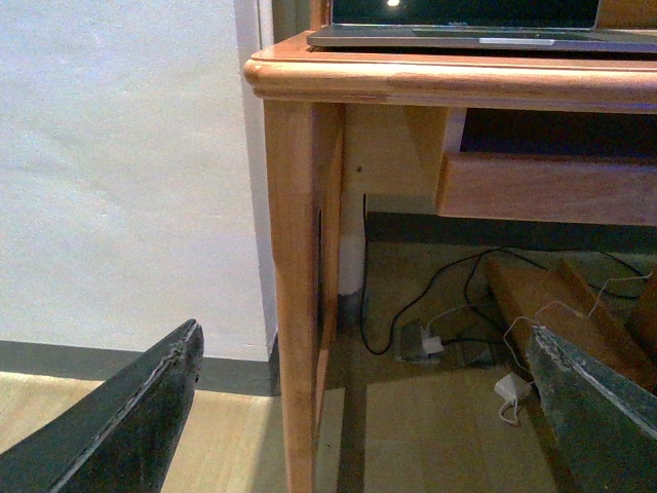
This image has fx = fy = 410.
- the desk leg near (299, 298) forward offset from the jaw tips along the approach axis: 23.9 cm
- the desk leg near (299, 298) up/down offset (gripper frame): down by 16.5 cm
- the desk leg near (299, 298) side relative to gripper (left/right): left
